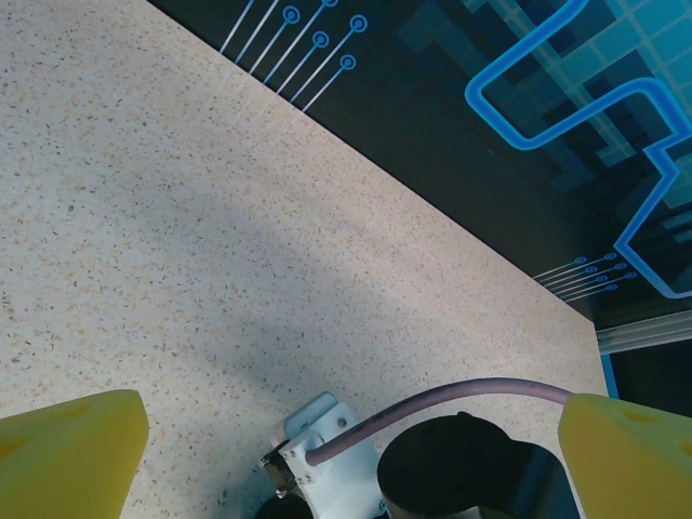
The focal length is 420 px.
Compared to the surface at x=74, y=250, how much farther from the lens is the surface at x=655, y=186? approximately 9.8 inches
How far does the surface at x=362, y=150 sit from the surface at x=294, y=52? approximately 5.9 inches
Report the depth value at the surface at x=409, y=470. approximately 6.8 inches
Measure the surface at x=74, y=250 to the surface at x=655, y=186, straight line. approximately 25.7 inches
what's the gap in depth from the surface at x=468, y=423 to the surface at x=294, y=52 approximately 10.3 inches
Determine the distance from the surface at x=493, y=118 to the surface at x=409, y=470. approximately 16.9 inches
Estimate the distance between the camera and the surface at x=493, y=118. approximately 19.3 inches
How far away does the surface at x=362, y=150 sit from the point where this was shot? approximately 21.7 inches
